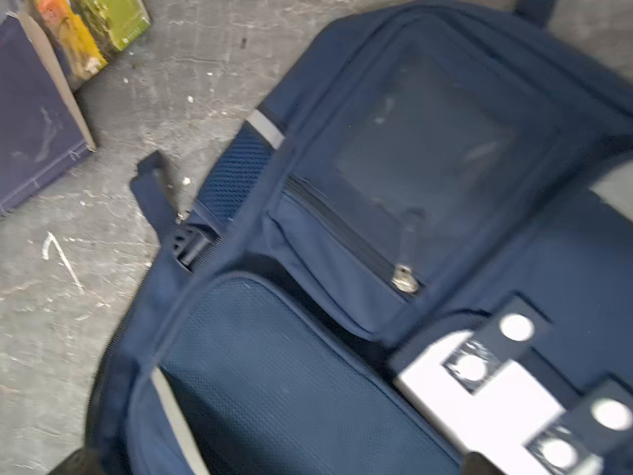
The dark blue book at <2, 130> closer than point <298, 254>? no
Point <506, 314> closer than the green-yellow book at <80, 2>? yes
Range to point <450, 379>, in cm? 22.3 centimeters
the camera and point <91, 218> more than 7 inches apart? yes
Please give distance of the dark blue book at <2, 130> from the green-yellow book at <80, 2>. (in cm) 13.8 centimeters
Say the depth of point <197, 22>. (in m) 0.330 meters
